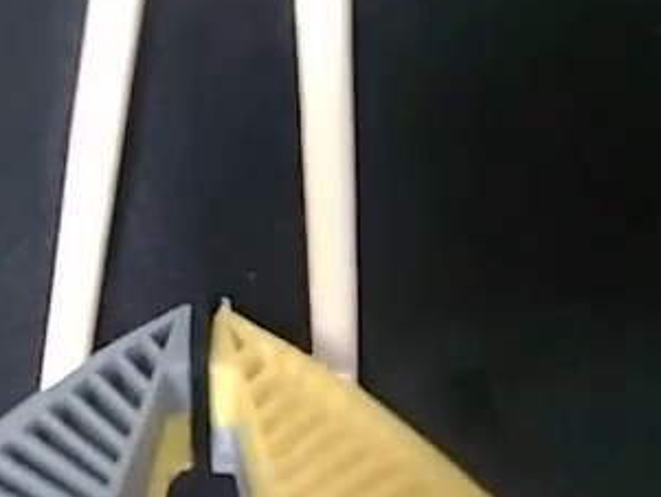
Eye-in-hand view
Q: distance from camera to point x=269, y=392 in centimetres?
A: 11.2 cm
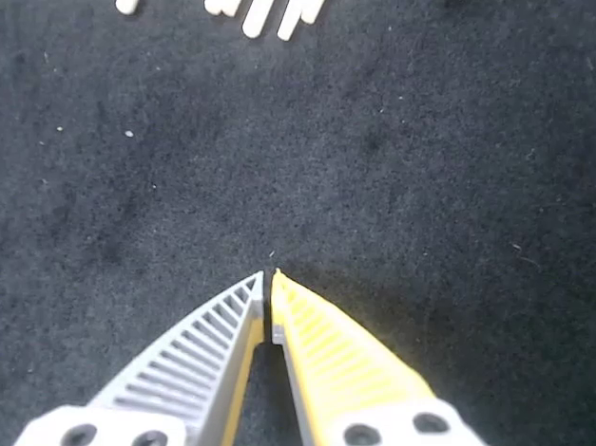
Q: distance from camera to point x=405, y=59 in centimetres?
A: 13.6 cm
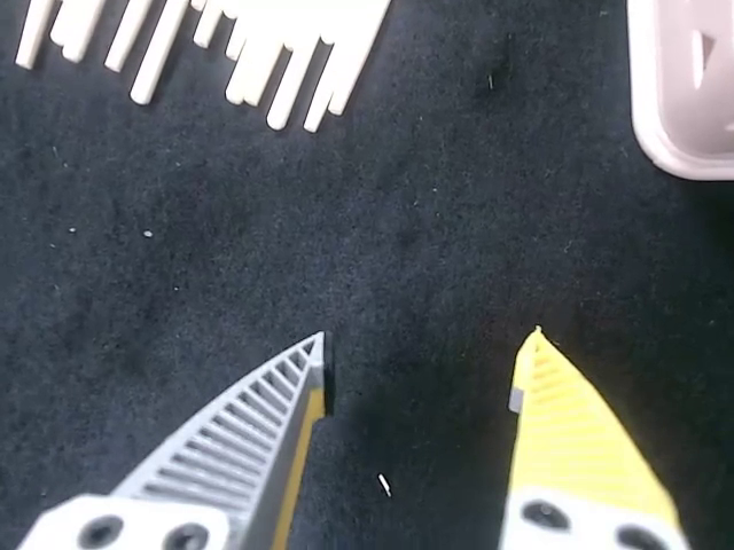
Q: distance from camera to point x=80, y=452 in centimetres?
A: 15.4 cm
